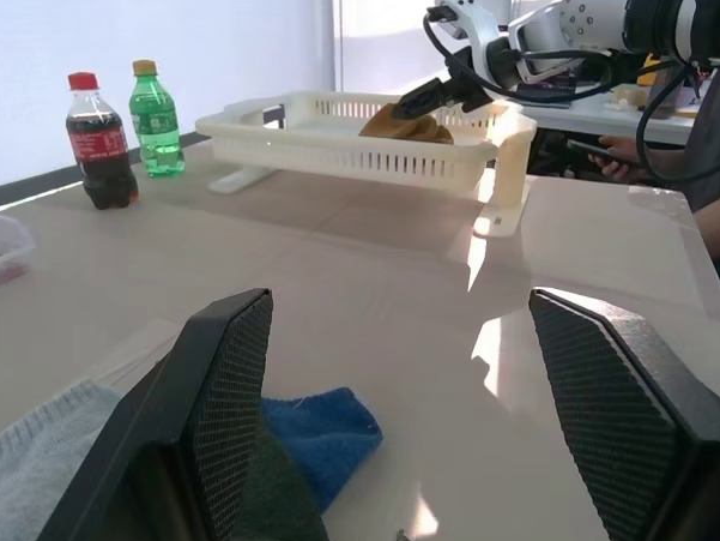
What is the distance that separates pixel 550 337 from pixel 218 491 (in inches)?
2.67

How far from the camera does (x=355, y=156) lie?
19.34 inches

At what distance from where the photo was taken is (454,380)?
304 millimetres

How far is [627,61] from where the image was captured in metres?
0.38

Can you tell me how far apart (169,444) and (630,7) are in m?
0.42

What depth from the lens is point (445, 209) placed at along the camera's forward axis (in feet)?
1.83

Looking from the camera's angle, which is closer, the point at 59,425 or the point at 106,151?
the point at 59,425

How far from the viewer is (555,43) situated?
40.9 cm

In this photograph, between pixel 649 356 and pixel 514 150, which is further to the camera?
pixel 514 150

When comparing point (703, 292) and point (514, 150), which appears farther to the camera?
point (514, 150)

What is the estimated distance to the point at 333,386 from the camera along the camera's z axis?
0.973ft

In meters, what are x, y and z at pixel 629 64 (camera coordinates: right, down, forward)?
(0.221, -0.169, 0.381)

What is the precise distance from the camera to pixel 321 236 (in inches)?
19.94

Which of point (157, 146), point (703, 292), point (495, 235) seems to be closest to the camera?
point (703, 292)

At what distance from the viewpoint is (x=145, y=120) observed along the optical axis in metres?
0.64

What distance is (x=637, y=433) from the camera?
0.215ft

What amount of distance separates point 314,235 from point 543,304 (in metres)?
0.42

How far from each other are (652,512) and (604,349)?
0.02 m

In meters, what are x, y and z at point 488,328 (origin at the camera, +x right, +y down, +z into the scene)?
(0.097, 0.044, 0.357)

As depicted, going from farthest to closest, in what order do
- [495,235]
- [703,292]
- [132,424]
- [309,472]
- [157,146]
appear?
[157,146], [495,235], [703,292], [309,472], [132,424]

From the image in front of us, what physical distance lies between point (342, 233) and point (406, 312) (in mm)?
166

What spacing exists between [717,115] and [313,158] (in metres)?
0.77

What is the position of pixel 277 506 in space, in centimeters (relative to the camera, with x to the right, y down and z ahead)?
(-3.7, 10.6, 20.9)
